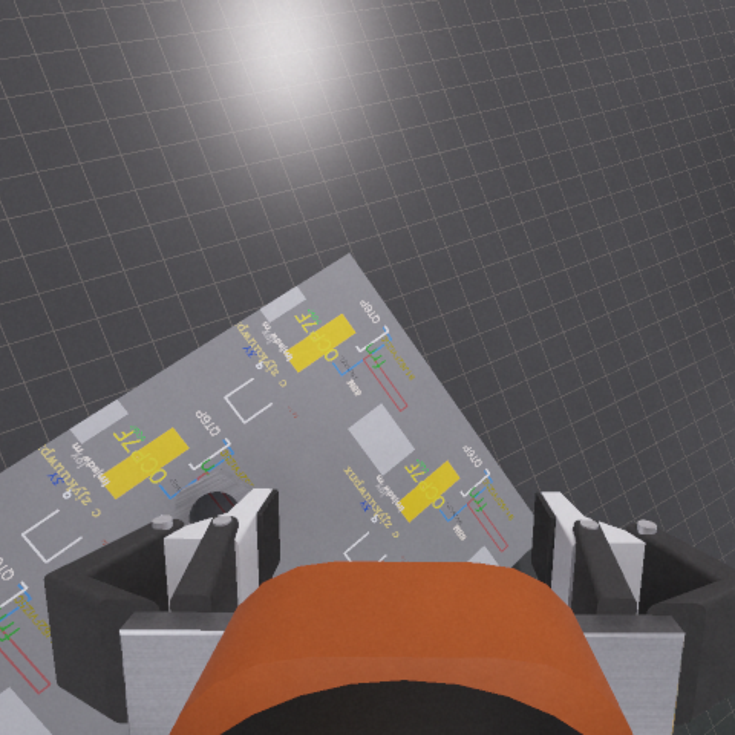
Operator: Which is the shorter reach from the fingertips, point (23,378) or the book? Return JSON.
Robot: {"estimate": "book"}
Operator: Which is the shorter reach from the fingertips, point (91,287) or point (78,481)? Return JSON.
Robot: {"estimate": "point (78,481)"}
